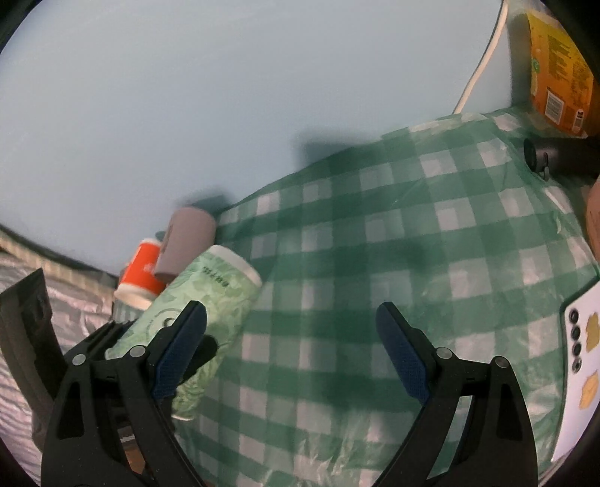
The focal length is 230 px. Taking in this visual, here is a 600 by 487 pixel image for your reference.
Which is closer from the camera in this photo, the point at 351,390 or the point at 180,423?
the point at 351,390

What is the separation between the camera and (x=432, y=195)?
0.604 ft

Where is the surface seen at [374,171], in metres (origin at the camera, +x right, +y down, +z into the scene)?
(0.088, -0.077, 0.228)

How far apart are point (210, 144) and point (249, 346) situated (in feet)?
0.743

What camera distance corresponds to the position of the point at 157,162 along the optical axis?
24.6 cm

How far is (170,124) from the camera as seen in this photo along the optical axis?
0.658 feet

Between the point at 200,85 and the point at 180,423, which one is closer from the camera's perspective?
the point at 200,85

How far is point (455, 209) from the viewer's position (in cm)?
16.7

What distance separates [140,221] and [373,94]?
406mm

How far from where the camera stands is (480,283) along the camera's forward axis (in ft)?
0.445

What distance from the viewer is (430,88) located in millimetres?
165

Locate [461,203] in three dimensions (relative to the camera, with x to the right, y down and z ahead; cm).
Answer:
(15.3, -3.7, 16.5)

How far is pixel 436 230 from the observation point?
0.172 metres

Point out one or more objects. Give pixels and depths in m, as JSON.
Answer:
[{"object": "green checked tablecloth", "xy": [374, 262], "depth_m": 0.194}]

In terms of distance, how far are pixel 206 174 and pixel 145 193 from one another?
0.367 feet

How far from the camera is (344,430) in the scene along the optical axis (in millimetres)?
145

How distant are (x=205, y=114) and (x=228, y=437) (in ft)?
1.168

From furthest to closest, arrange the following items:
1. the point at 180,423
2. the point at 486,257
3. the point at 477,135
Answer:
the point at 180,423 > the point at 477,135 > the point at 486,257
